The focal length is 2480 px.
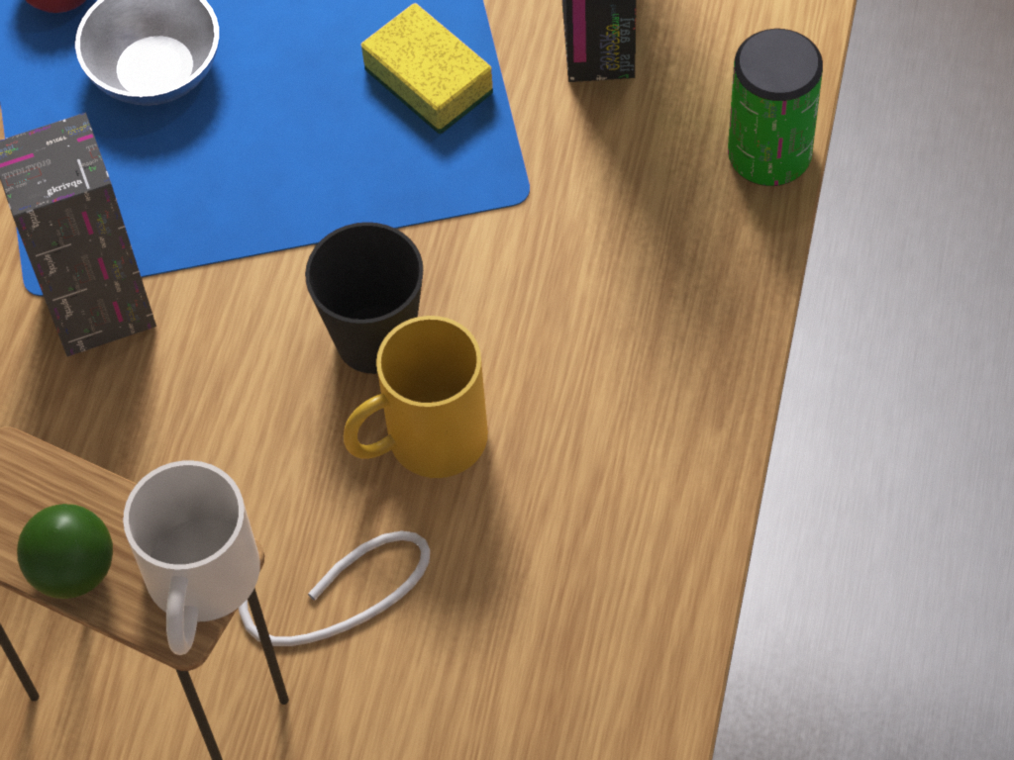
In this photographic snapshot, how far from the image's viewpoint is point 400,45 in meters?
1.96

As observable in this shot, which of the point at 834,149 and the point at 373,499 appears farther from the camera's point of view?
the point at 834,149

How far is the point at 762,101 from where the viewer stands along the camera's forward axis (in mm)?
1828

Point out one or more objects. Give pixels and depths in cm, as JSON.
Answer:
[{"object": "mug", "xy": [187, 532], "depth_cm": 151.1}]

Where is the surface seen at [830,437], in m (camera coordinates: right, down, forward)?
(0.358, 0.064, 2.744)

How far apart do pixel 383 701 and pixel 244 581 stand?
0.29 m

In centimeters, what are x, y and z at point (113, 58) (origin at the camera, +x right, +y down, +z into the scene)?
(-31.8, -25.9, 199.8)

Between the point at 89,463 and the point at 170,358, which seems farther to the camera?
the point at 170,358

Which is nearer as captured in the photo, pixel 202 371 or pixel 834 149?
pixel 202 371

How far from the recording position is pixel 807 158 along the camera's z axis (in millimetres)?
1914

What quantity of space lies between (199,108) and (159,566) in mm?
647

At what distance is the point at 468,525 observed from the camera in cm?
179.3

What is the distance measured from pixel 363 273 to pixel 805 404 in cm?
102.2

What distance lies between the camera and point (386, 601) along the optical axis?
1.76 metres

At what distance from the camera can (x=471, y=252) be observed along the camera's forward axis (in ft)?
6.26

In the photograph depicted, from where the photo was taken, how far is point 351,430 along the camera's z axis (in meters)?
1.75

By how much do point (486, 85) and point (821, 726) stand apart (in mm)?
926

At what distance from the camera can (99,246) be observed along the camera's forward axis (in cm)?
176.8
